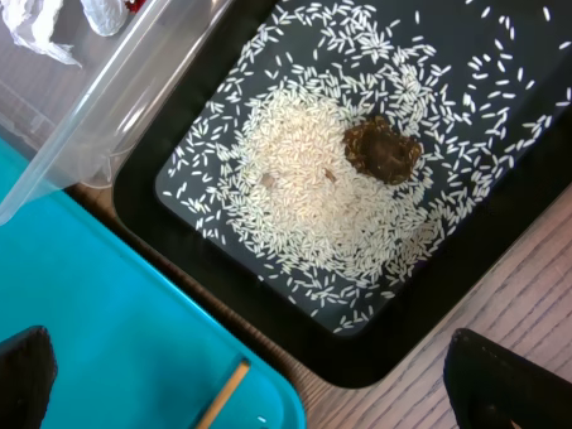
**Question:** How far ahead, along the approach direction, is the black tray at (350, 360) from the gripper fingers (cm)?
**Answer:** That'd be 12.2 cm.

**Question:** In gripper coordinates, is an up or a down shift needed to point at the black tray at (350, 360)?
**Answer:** It's down in the gripper's frame.

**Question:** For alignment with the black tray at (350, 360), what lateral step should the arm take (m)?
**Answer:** Probably 0.064 m right.

